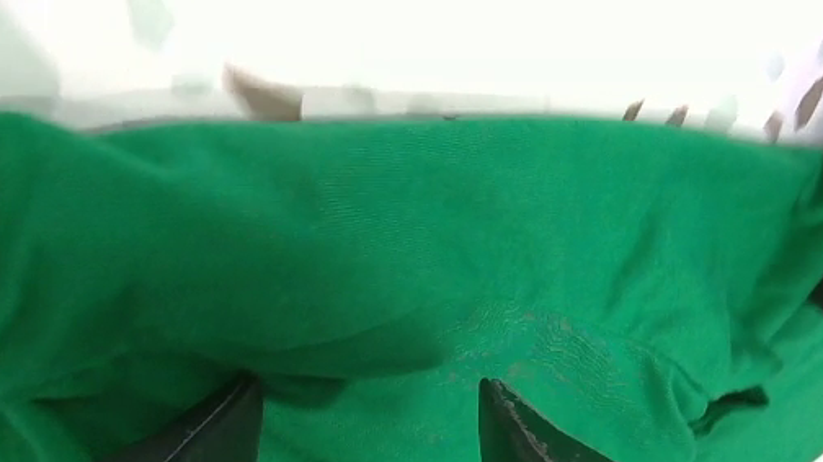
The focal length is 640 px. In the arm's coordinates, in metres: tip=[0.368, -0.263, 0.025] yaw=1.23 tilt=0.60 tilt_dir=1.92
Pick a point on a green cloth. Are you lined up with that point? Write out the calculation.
Green cloth: at (72, 284)
Where the gripper would land if lowered straight down: (353, 372)
Offset right in the image ~ -0.054 m
Offset up in the image ~ 0.037 m
Image right, in the arm's axes = (cos(yaw), sin(yaw)) = (cos(1.23), sin(1.23)) = (0.334, 0.942)
Image up, in the arm's axes = (-sin(yaw), cos(yaw)) = (-0.942, 0.334)
Move = offset right * image right + offset up * image up = -0.054 * (0.334, 0.942) + 0.037 * (-0.942, 0.334) = (-0.053, -0.039) m
New position = tip + move = (0.368, -0.263) + (-0.053, -0.039) = (0.315, -0.302) m
Distance to move = sqrt((-0.053)**2 + (-0.039)**2) = 0.066 m
Lined up (within 0.02 m)? 0.066 >= 0.02, so no
